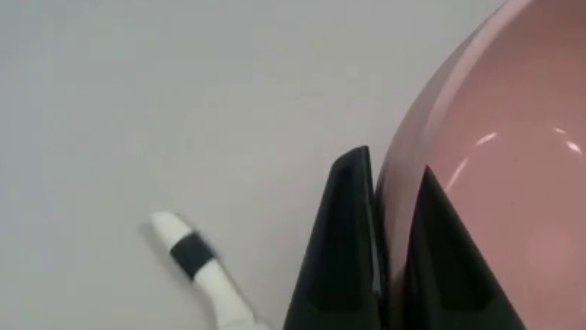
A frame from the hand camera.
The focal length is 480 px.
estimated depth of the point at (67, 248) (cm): 32.8
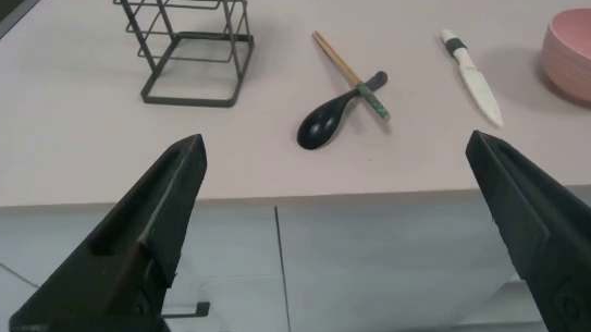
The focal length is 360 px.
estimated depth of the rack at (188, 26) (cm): 54.1
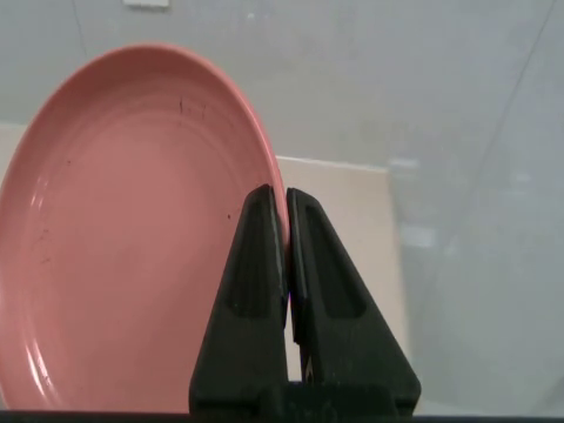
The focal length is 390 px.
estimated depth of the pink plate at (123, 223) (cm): 16.4
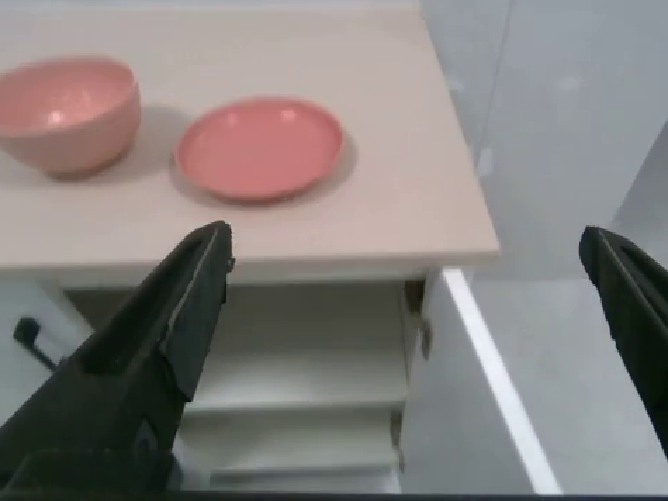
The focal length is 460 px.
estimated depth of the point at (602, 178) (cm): 104.2
